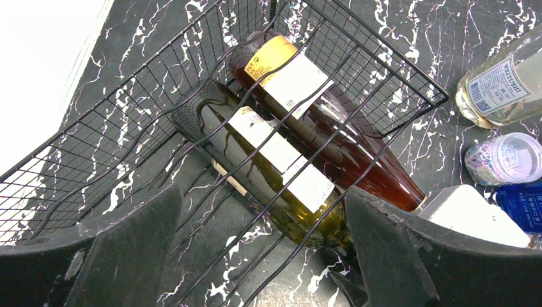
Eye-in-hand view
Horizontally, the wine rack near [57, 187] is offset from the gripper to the left.
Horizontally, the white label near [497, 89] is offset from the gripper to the right.
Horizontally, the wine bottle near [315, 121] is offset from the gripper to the right.
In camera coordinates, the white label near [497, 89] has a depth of 32.0 centimetres.
